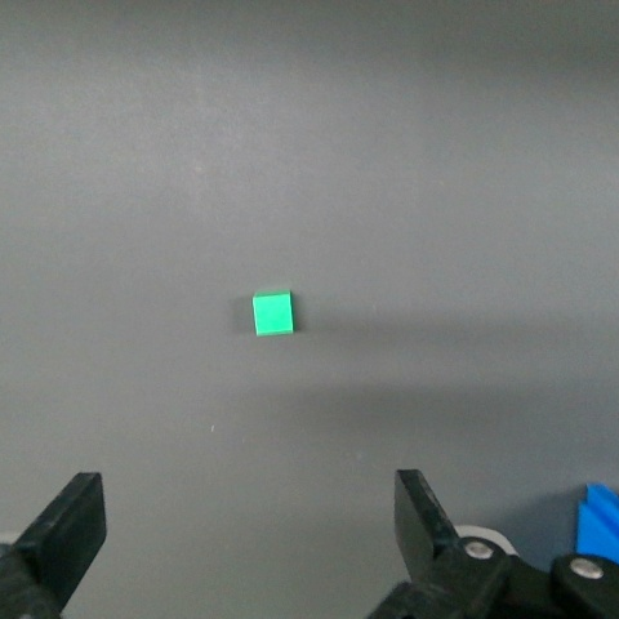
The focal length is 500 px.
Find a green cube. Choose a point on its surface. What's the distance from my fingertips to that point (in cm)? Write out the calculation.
Where the fingertips would meet: pixel (251, 504), depth ~ 16.4 cm
Green cube: pixel (271, 306), depth ~ 49.1 cm
Ahead = object depth - fingertip depth = 49.1 - 16.4 = 32.7 cm
Right of the fingertips ~ -0.1 cm
Down from the fingertips ~ -7.1 cm
Distance = sqrt(ahead**2 + right**2 + down**2) = sqrt(32.7**2 + (-0.1)**2 + (-7.1)**2) = 33.5 cm
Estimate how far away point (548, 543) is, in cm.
54.0
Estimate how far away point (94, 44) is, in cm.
45.5
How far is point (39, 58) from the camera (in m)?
0.459
